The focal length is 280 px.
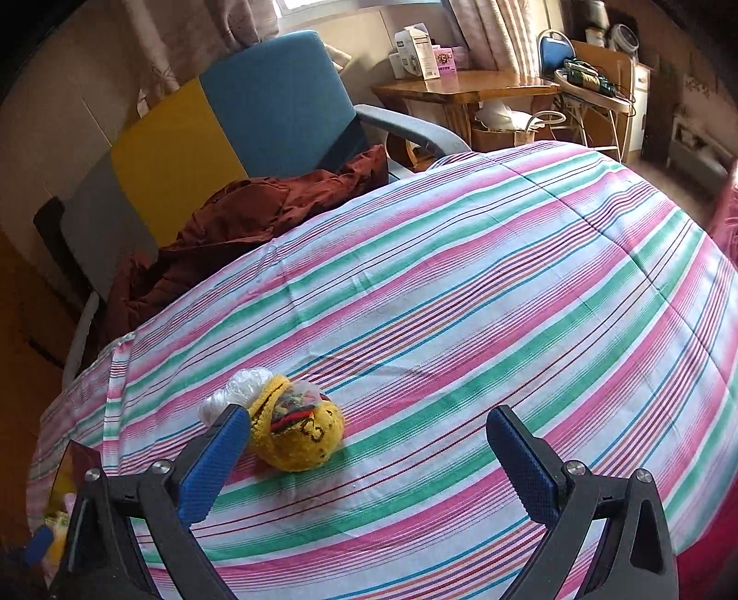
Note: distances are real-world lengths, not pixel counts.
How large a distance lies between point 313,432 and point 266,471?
0.260 feet

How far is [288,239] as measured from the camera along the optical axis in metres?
0.336

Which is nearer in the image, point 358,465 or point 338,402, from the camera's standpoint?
point 358,465

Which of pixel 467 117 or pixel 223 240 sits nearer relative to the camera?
pixel 223 240

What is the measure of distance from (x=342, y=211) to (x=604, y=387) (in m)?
0.333

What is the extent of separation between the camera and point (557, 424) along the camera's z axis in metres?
0.147

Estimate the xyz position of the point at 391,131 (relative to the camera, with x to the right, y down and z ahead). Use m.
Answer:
(0.055, -0.452, 0.558)

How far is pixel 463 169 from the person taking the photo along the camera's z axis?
1.085ft

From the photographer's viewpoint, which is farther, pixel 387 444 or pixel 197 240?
pixel 197 240

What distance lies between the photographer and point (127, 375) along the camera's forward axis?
29.4 cm

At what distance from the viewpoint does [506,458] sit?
0.087 m

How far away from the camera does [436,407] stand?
18.1 cm

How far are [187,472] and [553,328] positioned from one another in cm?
23.1

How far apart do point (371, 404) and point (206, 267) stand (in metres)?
0.373

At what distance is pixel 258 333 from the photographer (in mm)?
264

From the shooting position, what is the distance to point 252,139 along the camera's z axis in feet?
2.064

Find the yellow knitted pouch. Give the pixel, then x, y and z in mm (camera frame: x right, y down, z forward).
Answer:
(300, 434), at (-38, 62, 148)

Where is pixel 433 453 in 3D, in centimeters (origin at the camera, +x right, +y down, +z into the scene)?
(4.1, 8.2, 16.4)
